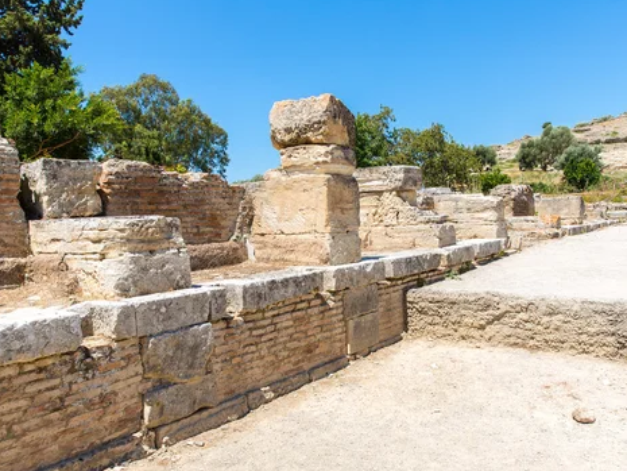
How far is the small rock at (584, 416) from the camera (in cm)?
411.3
